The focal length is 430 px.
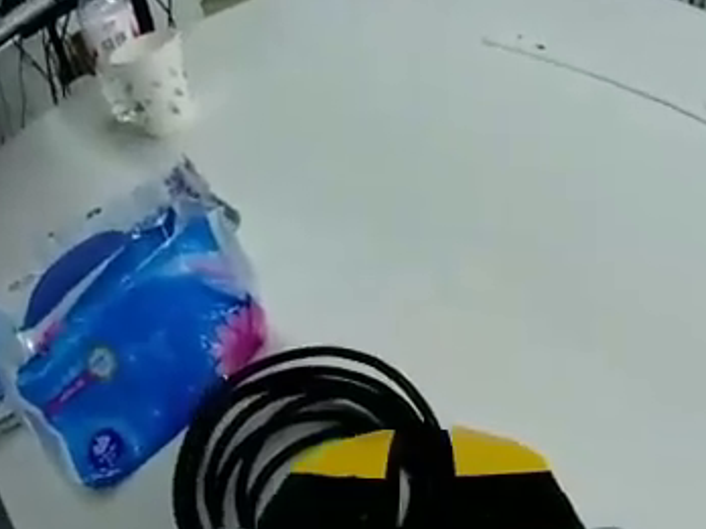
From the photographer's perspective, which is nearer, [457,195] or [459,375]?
[459,375]

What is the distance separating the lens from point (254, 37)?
48.4 centimetres

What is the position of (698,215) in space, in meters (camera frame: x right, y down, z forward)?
(0.230, -0.030, 0.218)

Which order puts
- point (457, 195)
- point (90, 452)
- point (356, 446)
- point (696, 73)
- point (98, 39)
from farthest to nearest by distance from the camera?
point (696, 73), point (98, 39), point (457, 195), point (90, 452), point (356, 446)

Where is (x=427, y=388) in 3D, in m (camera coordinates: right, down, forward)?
(0.031, 0.054, 0.180)

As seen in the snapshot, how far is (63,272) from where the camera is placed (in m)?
0.237

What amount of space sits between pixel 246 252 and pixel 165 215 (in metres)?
0.052

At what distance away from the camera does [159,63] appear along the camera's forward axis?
294 millimetres

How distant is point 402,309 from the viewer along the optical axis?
0.681ft

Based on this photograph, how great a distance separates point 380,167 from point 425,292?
0.105m

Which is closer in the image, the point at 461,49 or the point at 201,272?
the point at 201,272

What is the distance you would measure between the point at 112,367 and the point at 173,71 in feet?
0.817

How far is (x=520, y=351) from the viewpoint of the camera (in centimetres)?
18.4

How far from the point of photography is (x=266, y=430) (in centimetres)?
16.4

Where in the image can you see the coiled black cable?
(270, 410)

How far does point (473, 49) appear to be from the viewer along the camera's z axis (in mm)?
394

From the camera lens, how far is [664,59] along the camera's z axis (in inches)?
14.76

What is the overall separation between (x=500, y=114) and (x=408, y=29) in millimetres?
215
